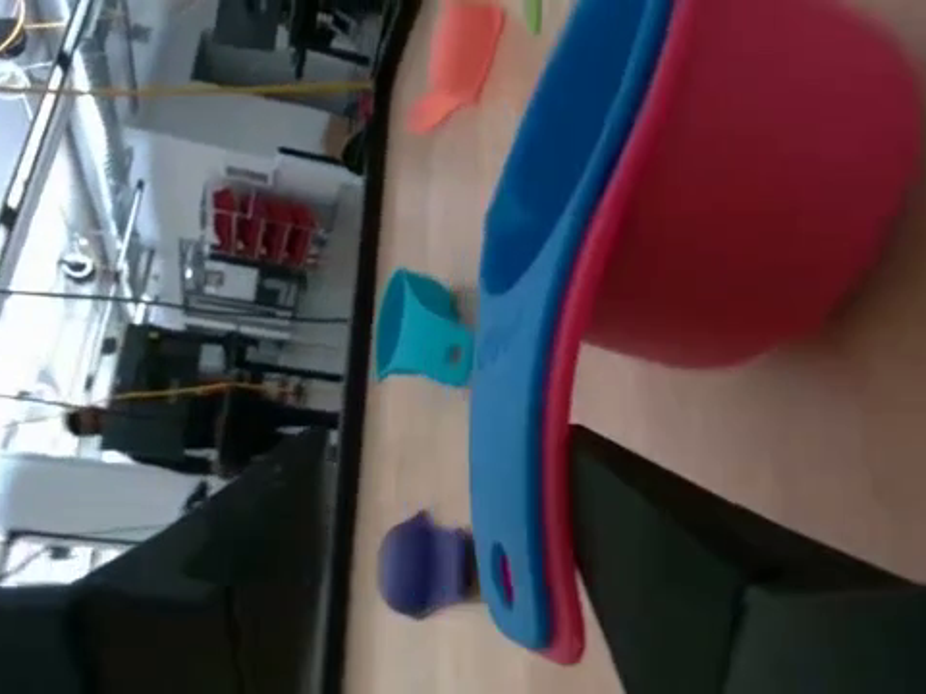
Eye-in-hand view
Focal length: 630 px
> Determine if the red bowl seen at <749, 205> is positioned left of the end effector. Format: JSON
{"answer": false}
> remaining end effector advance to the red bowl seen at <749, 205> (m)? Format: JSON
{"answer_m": 0.005}
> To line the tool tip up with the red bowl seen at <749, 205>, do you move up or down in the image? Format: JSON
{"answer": "up"}
